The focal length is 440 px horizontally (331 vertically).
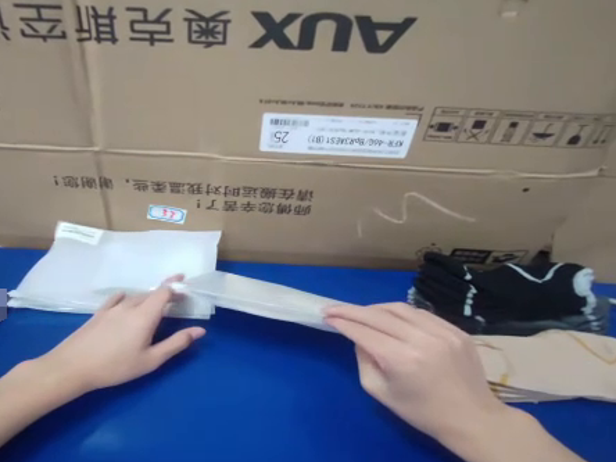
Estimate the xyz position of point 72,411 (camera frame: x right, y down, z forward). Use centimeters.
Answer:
(-15.8, 16.1, 26.8)

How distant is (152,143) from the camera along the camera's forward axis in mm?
444

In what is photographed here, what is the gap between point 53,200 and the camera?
47.7cm

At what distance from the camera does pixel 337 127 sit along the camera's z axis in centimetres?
44.5

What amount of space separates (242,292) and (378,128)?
243 millimetres

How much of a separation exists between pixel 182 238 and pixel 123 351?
0.211 m

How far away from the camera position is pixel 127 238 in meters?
0.484

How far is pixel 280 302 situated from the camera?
370 millimetres

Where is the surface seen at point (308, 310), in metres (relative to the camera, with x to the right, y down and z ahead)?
(-0.001, 0.084, 0.356)

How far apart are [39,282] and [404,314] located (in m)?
0.352

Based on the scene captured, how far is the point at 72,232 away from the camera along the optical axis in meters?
0.466

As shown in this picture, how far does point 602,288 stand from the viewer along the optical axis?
2.041ft

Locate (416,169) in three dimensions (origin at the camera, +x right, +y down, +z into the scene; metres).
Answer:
(0.106, -0.082, 0.484)

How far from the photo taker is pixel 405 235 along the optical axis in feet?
1.805

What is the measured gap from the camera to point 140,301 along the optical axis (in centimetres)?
34.8
